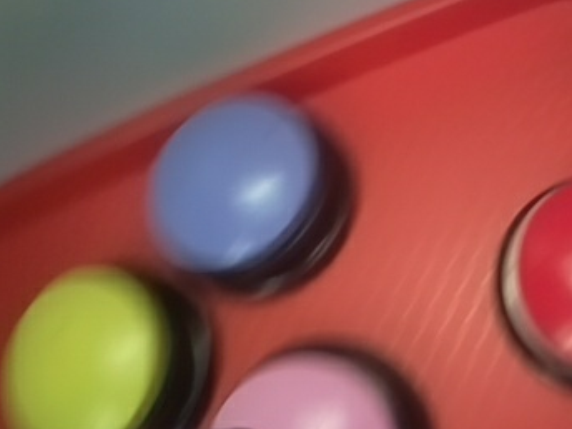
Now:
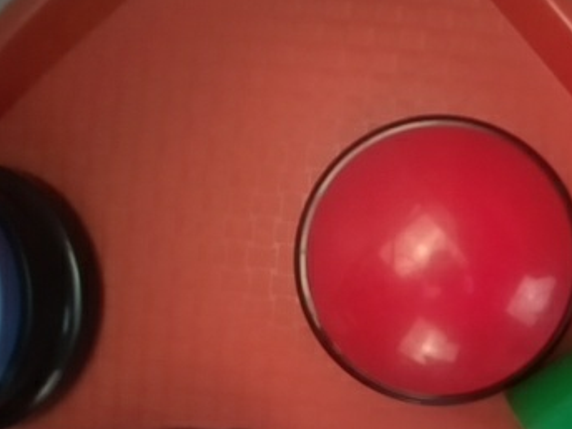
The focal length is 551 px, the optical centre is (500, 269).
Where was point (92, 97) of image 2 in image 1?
[393, 99]
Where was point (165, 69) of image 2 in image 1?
[449, 97]
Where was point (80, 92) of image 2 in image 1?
[386, 94]
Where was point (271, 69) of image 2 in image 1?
[522, 118]
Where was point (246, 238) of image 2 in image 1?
[465, 226]
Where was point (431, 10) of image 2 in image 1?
out of view
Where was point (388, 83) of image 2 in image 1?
out of view
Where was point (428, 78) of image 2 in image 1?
out of view
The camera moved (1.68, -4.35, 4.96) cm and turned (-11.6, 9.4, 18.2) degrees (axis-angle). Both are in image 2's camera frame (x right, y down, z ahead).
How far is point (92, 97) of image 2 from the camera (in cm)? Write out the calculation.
In image 1: (393, 99)
Lens distortion: too large to triangulate
Depth by eye ≈ 17.1 cm
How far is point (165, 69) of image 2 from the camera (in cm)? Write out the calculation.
In image 1: (449, 97)
Lens distortion: too large to triangulate
Depth by eye ≈ 17.3 cm
